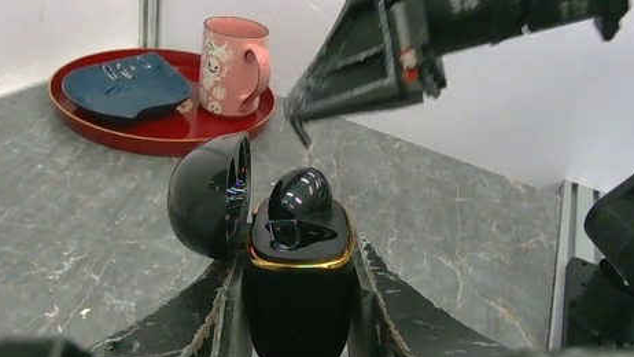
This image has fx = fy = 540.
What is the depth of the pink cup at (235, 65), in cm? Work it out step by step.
True span ~ 14.0 cm
Endpoints: (231, 116), (239, 17)
Apparent span = sqrt((239 - 231)**2 + (116 - 17)**2) = 99 px
Distance = focal length * true span / apparent span = 540 * 14.0 / 99 = 76.4 cm
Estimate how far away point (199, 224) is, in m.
0.104
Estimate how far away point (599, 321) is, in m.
0.481
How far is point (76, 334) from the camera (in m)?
0.408
